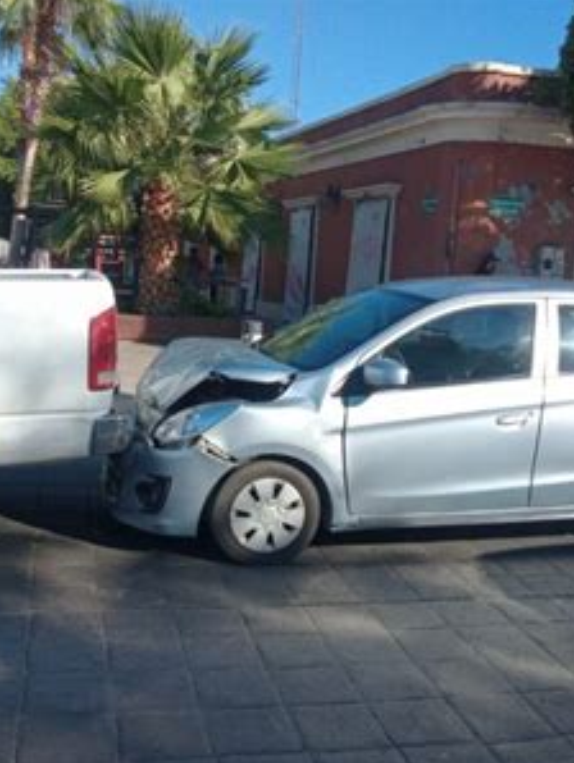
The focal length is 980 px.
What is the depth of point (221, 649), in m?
4.156
